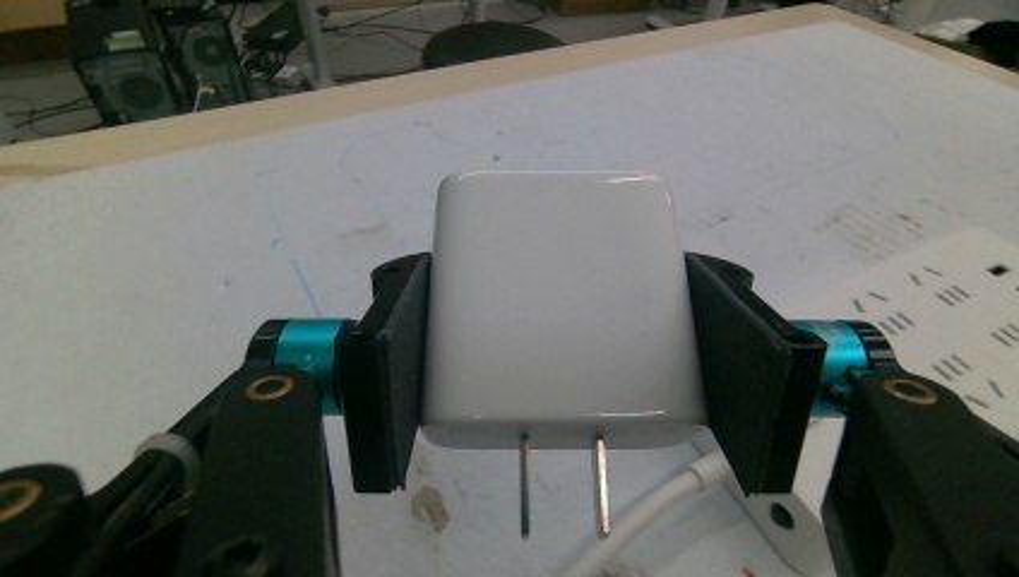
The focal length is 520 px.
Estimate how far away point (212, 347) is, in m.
0.231
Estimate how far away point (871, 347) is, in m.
0.080
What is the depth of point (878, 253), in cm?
30.9
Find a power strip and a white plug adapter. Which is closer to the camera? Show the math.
Power strip: pixel (938, 294), depth ≈ 24.2 cm
White plug adapter: pixel (563, 366), depth ≈ 9.2 cm
Compare the depths: 9.2 < 24.2
Closer: white plug adapter
